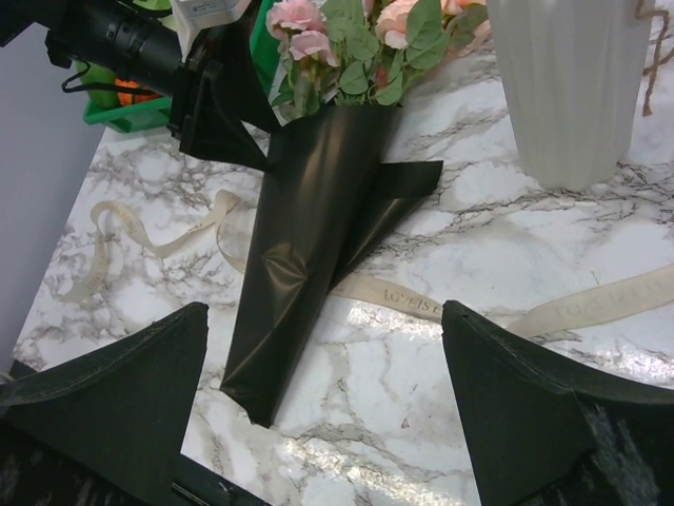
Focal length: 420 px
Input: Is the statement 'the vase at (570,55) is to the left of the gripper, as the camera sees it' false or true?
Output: False
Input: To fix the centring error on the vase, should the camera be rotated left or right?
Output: Right
